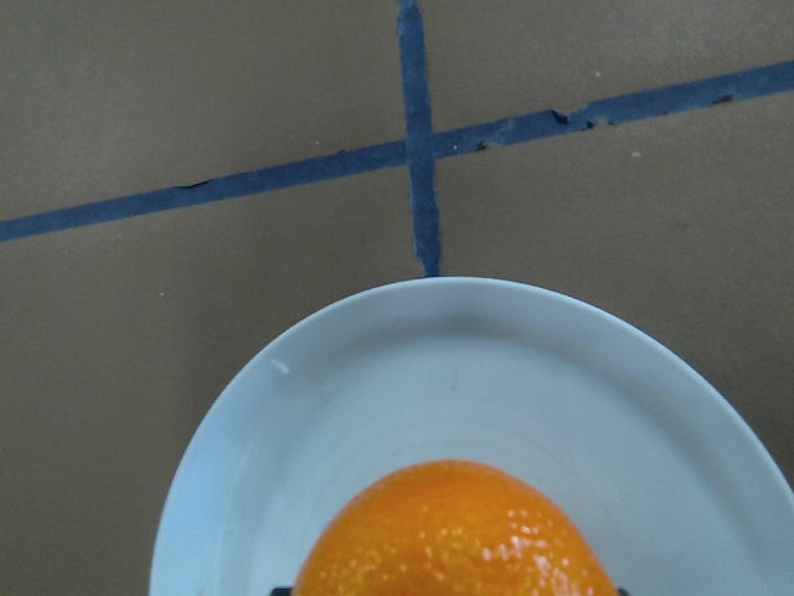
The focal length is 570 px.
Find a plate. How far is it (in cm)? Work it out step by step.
Position in the image: (516, 378)
Opposite edges: (194, 437), (754, 437)
Span in pixels = 754 − 194 = 560 px
Actual span ≈ 16.5 cm
Depth = focal length × actual span ÷ span in pixels = 570 × 16.5 ÷ 560 = 16.8 cm
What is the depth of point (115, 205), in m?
0.245
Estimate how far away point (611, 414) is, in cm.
16.6
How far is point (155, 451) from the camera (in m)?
0.217
